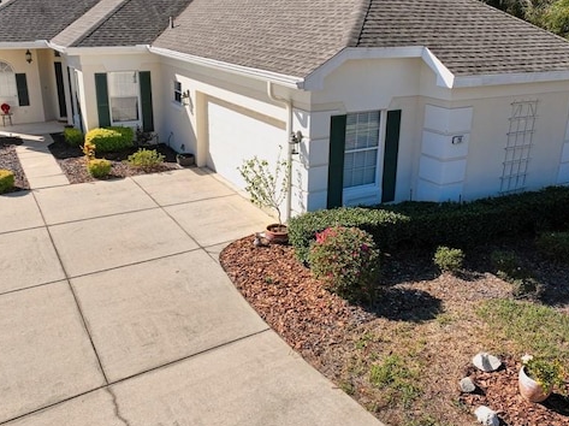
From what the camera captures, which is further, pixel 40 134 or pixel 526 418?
pixel 40 134

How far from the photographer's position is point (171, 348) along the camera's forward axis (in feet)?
21.6

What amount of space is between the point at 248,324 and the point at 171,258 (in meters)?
2.48

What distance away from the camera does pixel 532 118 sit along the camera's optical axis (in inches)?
425

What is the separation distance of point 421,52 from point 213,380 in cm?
689

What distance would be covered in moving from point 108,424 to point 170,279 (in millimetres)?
3126

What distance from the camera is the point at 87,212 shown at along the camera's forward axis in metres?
11.0

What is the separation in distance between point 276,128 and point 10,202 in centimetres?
626

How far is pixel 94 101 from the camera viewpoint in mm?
14920

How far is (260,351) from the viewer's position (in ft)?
21.5

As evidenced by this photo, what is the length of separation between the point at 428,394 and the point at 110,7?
52.3 ft

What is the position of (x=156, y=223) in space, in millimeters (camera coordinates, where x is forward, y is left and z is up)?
(10482, 2619, -204)

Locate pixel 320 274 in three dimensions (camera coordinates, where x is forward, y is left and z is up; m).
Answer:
(7.62, -0.53, -0.91)

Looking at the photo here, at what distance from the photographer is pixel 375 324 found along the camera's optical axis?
7.12m

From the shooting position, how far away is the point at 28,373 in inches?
239

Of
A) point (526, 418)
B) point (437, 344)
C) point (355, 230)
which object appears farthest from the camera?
point (355, 230)

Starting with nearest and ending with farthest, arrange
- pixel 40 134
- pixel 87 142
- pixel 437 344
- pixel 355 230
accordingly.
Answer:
pixel 437 344 < pixel 355 230 < pixel 87 142 < pixel 40 134

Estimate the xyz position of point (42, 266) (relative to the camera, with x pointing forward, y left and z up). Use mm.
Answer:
(8594, 4070, -896)

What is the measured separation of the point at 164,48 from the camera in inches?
555

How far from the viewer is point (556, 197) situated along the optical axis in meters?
10.4

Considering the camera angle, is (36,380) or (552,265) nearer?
(36,380)

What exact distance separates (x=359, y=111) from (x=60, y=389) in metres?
6.60

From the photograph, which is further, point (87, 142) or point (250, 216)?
point (87, 142)
